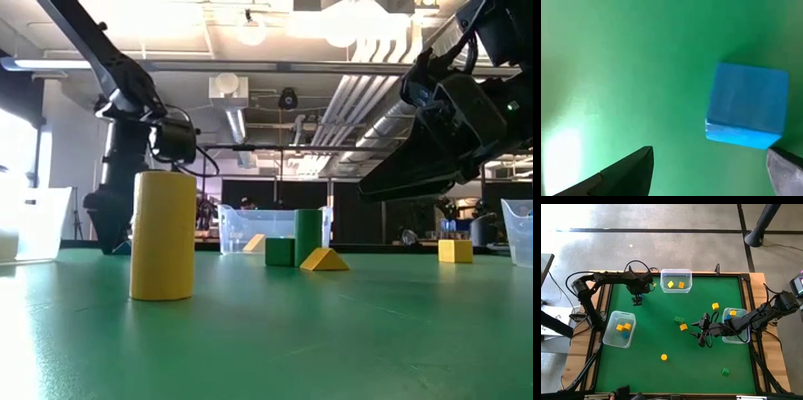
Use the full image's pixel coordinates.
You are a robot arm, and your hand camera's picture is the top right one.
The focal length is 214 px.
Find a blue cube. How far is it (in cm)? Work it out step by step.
Pixel: (747, 104)
Edge pixels: (709, 99), (787, 112)
Apparent size = √((787 - 709)² + (112 - 99)²) = 79 px
Actual size ≈ 2.7 cm
Distance = focal length × actual size / apparent size = 214 × 2.7 / 79 = 7.3 cm
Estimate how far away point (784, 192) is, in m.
0.092
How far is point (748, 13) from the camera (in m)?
0.072
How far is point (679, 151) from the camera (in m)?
0.106
